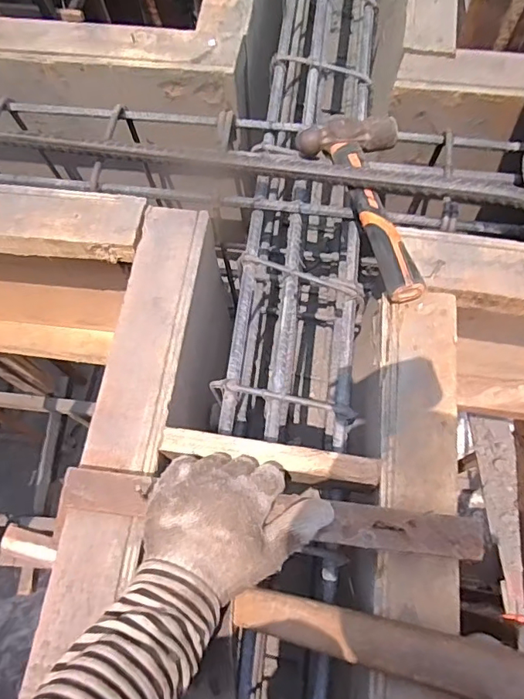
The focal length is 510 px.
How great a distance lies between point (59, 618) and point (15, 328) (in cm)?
64.7

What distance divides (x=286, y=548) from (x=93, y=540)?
0.17m

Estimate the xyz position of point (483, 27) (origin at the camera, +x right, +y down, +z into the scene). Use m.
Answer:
(0.460, -0.669, 1.057)

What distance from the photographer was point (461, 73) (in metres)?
0.63

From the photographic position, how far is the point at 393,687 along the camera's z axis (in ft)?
1.31

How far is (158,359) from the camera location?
50.0 cm

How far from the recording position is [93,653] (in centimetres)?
32.6

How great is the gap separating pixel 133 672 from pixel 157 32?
27.46 inches

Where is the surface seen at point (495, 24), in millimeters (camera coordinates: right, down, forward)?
(472, -655, 1027)

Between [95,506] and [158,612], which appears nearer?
[158,612]

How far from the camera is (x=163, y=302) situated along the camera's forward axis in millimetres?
521

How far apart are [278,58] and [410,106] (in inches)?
7.78

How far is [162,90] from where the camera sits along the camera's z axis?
67.8cm

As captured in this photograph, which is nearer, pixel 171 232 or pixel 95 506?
pixel 95 506

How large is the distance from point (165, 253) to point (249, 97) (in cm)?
34.6

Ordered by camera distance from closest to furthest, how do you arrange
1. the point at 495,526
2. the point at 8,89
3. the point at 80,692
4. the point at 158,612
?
1. the point at 80,692
2. the point at 158,612
3. the point at 8,89
4. the point at 495,526

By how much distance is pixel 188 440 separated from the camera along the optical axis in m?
0.47

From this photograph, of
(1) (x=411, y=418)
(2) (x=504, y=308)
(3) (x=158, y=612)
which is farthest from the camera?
(2) (x=504, y=308)

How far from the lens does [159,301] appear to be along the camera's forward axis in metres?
0.52

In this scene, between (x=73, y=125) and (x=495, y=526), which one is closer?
(x=73, y=125)

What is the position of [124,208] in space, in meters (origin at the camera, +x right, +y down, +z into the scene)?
(-0.155, -0.159, 0.574)

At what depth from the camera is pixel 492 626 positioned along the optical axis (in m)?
0.75

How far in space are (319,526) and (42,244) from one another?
427mm
